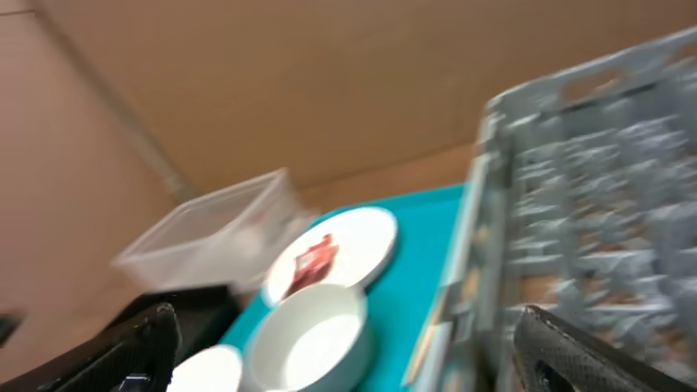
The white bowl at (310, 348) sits 11.3 in from the gripper's fingertips.
